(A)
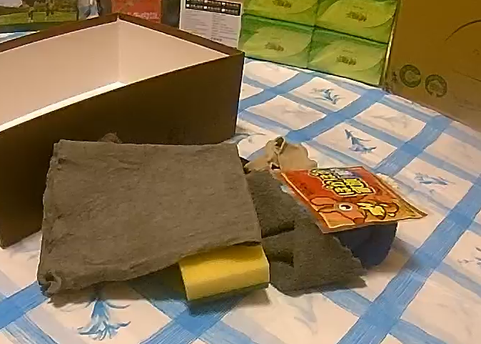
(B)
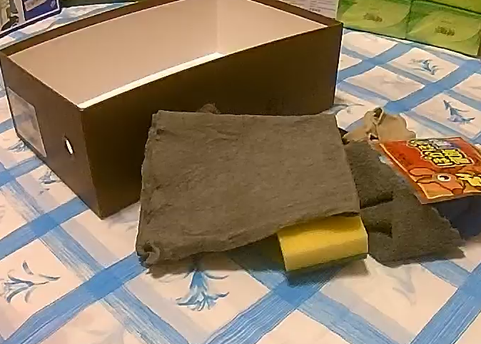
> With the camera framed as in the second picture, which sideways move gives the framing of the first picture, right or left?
right
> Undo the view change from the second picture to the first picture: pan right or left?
left
